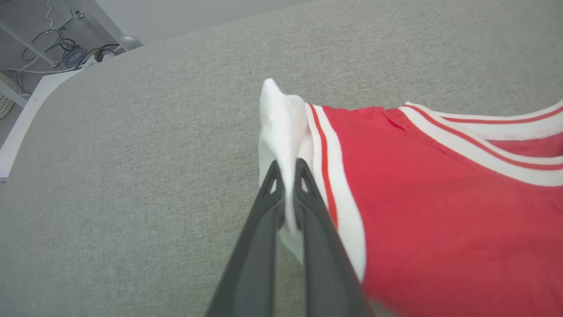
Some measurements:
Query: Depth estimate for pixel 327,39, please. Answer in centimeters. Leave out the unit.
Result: 22.9
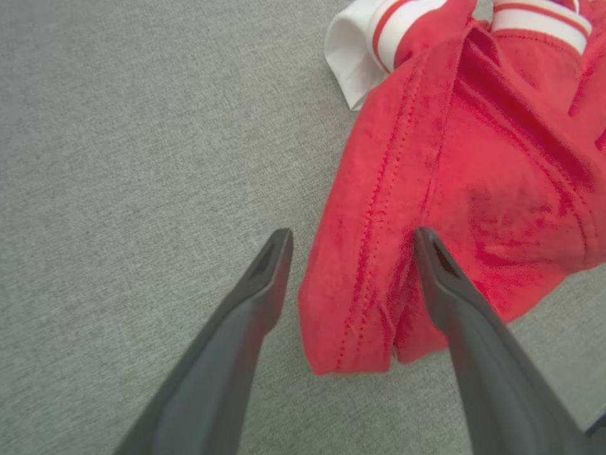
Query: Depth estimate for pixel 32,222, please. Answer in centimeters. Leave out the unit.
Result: 15.9
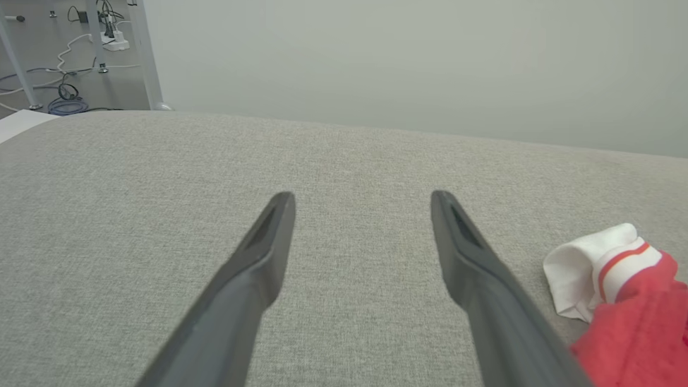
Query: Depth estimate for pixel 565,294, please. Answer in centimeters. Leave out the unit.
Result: 22.9
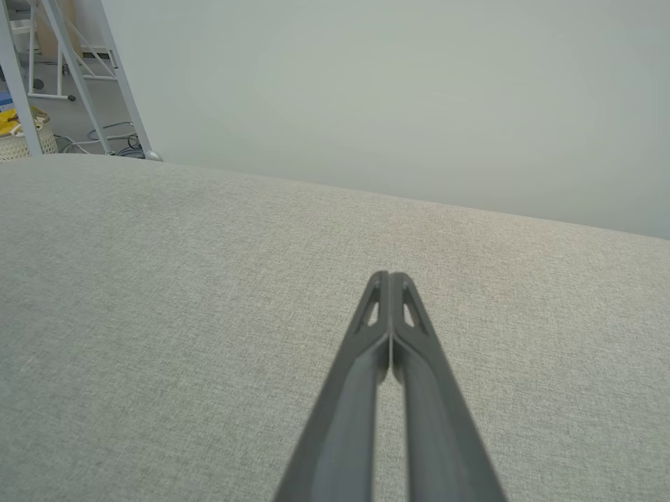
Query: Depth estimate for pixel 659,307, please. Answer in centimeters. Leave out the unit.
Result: 27.7
